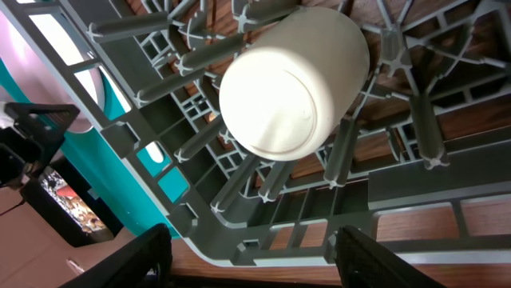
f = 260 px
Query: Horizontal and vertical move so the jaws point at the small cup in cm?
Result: 1.6 centimetres to the right and 5.0 centimetres up to line up with the small cup.
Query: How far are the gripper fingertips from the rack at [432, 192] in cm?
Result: It measures 14.3 centimetres.
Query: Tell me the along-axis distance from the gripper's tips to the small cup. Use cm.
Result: 3.5 centimetres.
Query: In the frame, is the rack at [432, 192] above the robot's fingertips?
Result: Yes.
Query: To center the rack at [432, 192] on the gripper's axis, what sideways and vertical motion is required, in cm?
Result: The in-plane displacement from the gripper axis to the rack at [432, 192] amounts to 12.0 centimetres to the right and 3.1 centimetres down.
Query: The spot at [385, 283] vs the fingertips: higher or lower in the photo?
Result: In the photo, the spot at [385, 283] appears lower than the fingertips.
